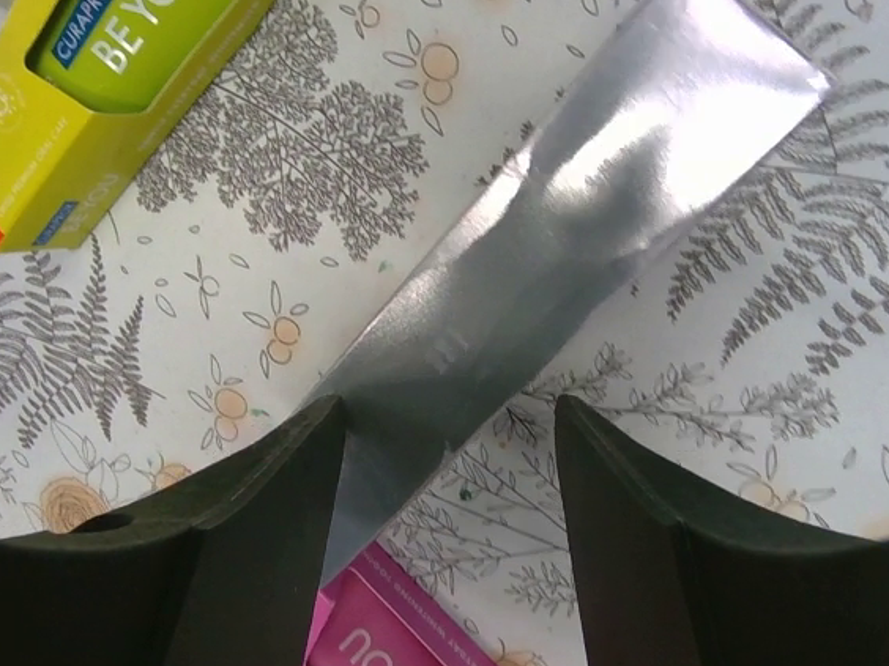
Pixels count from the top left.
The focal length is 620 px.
The pink box at (383, 643) is the goal: which vertical direction on screen gets the yellow toothpaste box at (40, 159) there? Answer in JSON.
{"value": "down"}

To come in line with the gripper, should the yellow toothpaste box at (40, 159) be moved right or left in this photo? Answer in JSON.
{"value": "right"}

If the goal is to move the gripper away from the pink box at (383, 643), is the correct sideways direction left or right? Answer in JSON.
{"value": "right"}

